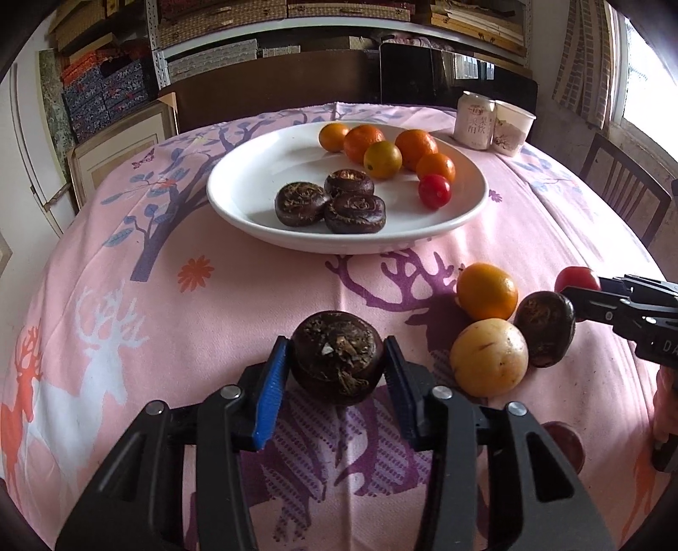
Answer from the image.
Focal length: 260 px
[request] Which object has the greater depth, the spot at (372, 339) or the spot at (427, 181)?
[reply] spot at (427, 181)
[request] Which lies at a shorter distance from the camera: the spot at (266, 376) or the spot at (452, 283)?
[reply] spot at (266, 376)
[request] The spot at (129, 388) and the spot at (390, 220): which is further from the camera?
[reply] spot at (390, 220)
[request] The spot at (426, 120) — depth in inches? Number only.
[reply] 16.5
